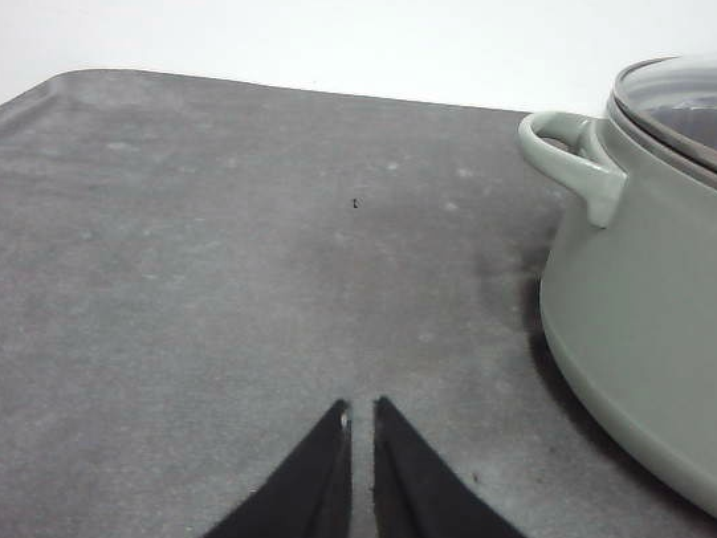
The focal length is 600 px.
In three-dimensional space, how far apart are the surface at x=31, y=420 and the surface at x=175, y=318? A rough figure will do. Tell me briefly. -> About 0.09 meters apart.
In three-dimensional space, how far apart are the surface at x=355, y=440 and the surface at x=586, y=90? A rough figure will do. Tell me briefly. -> About 0.59 meters apart.
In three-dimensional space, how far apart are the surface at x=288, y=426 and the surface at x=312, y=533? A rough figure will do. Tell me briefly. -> About 0.20 meters apart.
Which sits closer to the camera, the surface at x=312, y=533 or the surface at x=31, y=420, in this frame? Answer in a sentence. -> The surface at x=312, y=533 is closer.
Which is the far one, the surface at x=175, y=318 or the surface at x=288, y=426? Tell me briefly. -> The surface at x=175, y=318, I'd say.
